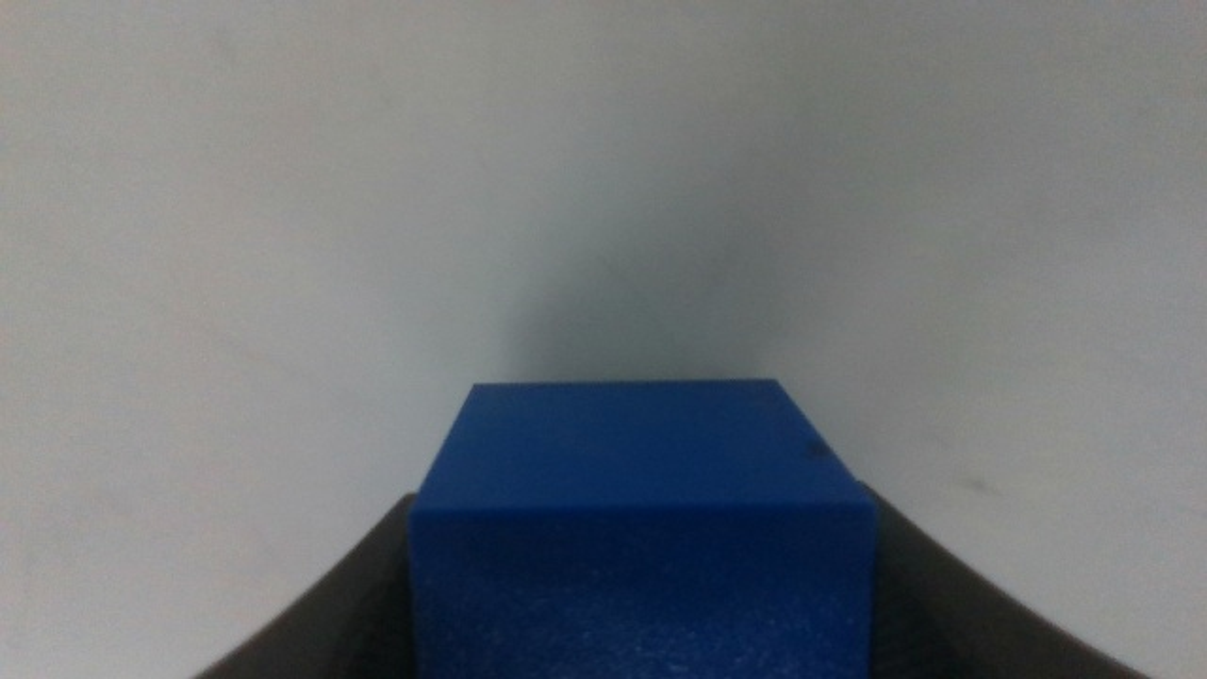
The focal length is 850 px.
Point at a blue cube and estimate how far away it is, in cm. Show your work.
Pixel: (644, 512)
Edges: (410, 529), (874, 529)
Span in the image = 874 - 410 = 464 px
Physical span ≈ 5.3 cm
Distance = focal length * physical span / span in the image = 850 * 5.3 / 464 = 9.7 cm
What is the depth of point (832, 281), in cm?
14.8
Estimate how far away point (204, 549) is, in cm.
15.1
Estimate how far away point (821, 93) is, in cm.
14.1
